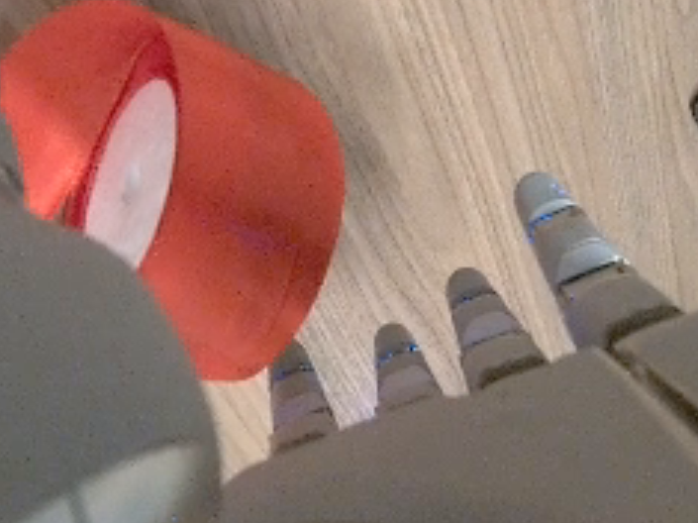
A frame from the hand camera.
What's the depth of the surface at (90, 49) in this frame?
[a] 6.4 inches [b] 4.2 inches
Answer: a
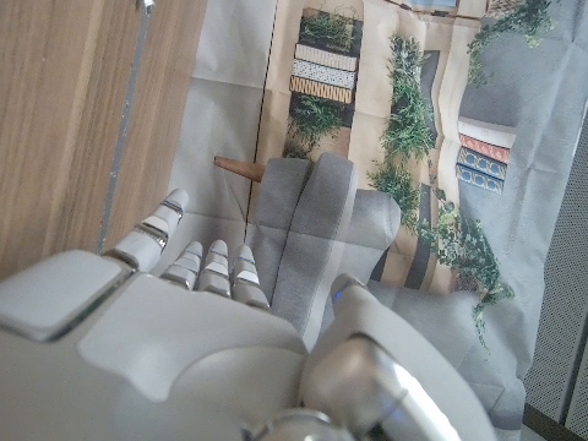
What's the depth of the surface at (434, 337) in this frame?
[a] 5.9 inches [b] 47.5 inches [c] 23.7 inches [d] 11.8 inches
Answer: c
